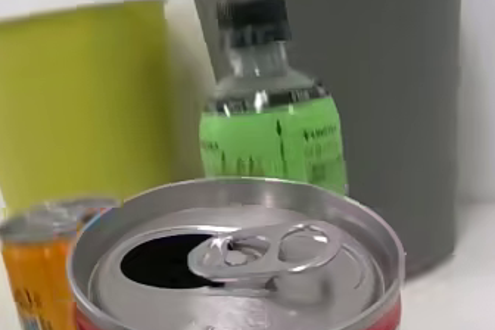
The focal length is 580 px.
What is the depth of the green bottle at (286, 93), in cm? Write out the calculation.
Real size ≈ 5.0 cm
Opposite edges: (212, 93), (327, 93)
Size in pixels = 327 - 212 = 115 px
Distance from the camera = focal length · real size / size in pixels = 580 · 5.0 / 115 = 25.2 cm
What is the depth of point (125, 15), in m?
0.469
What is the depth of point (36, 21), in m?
0.435
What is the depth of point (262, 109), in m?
0.234
